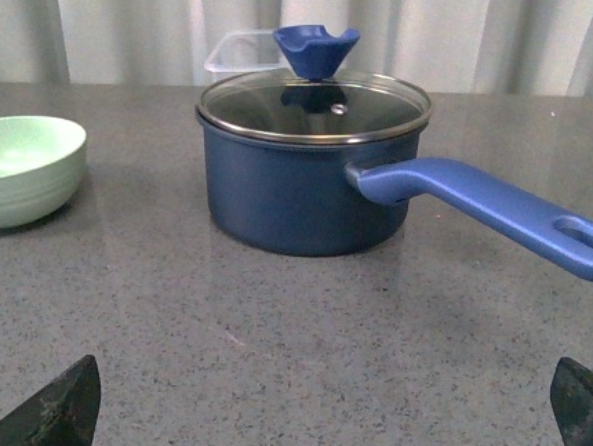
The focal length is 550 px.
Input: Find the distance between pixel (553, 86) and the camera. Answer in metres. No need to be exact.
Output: 0.79 m
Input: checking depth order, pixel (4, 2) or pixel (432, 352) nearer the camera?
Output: pixel (432, 352)
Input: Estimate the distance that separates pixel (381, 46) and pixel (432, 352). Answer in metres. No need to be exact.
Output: 0.57 m
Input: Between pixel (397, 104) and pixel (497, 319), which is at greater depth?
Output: pixel (397, 104)
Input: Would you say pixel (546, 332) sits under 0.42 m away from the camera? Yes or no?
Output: yes
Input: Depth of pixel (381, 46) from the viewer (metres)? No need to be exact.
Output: 0.78 m
